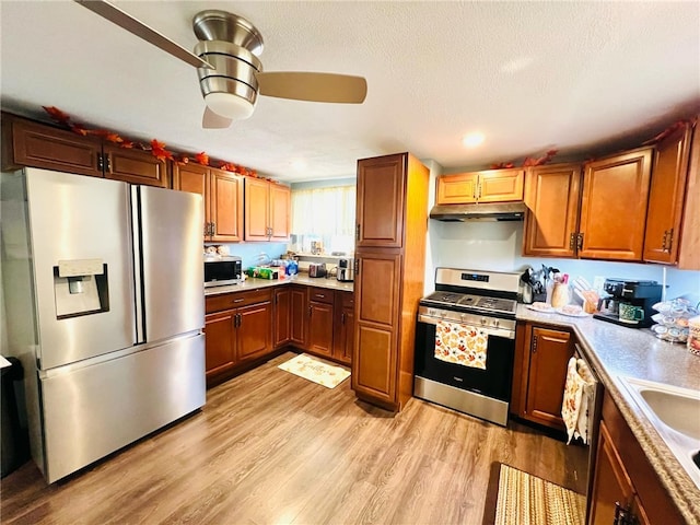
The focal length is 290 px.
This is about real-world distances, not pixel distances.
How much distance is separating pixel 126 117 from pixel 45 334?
4.70 feet

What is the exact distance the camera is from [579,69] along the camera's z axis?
128 cm

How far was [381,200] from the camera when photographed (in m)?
2.35

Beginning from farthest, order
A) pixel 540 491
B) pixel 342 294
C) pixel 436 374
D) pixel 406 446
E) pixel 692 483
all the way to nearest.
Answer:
pixel 342 294 > pixel 436 374 > pixel 406 446 > pixel 540 491 > pixel 692 483

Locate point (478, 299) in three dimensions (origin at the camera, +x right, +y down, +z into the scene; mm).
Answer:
(1197, 341, 2701)

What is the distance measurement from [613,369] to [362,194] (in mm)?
1900

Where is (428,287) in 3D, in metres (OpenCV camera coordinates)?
(0.78, 0.25, 2.90)

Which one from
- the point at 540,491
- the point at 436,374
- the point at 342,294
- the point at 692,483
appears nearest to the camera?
the point at 692,483

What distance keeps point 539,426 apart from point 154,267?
312 centimetres

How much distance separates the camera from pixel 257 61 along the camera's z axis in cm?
115

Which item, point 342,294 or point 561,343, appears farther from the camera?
point 342,294

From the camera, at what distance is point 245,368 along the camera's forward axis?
313 cm

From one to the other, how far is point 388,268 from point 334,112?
1.21 meters

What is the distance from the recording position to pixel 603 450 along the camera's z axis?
128 cm

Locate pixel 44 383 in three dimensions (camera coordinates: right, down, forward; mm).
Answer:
(-1677, 663, 1591)

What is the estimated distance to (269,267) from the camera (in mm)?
3869

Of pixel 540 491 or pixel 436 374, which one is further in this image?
pixel 436 374

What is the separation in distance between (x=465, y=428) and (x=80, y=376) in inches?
104

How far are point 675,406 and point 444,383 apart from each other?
1528mm

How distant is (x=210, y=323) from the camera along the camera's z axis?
2.71 metres

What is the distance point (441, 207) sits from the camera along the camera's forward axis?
8.97ft

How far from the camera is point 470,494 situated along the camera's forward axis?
1.69 meters

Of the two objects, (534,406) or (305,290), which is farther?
(305,290)
